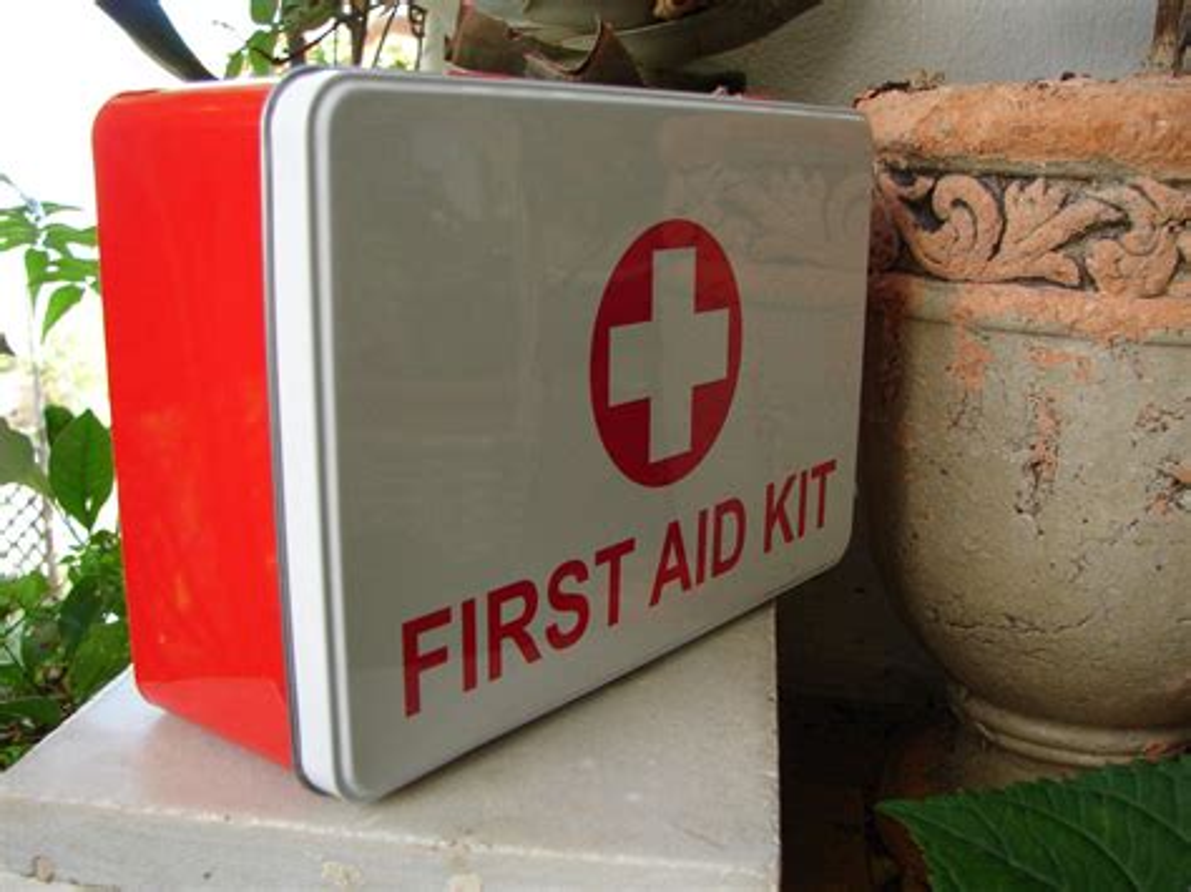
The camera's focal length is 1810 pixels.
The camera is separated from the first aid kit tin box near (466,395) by 22.1 inches.
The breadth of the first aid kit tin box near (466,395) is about 9.8 inches.
